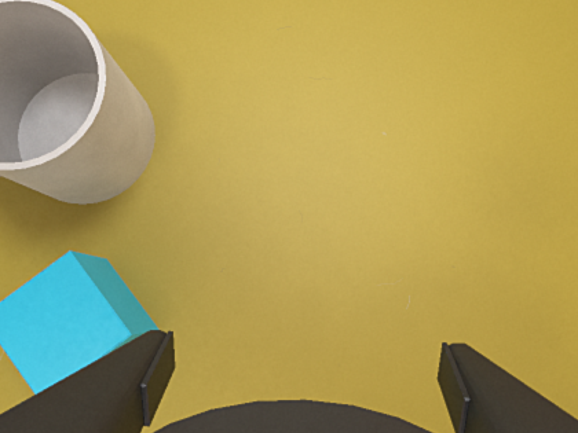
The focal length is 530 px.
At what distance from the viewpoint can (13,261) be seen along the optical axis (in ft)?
1.02

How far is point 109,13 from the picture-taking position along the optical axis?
0.33 m

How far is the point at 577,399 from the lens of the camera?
29.1 cm

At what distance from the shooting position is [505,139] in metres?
0.32

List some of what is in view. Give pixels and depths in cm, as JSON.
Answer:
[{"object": "mug", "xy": [28, 105], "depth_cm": 32.1}, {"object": "block", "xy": [66, 319], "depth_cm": 25.5}]

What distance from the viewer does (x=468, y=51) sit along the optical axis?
1.066ft

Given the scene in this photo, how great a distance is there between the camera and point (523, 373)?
0.29 meters

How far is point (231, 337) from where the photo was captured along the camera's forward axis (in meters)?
0.30
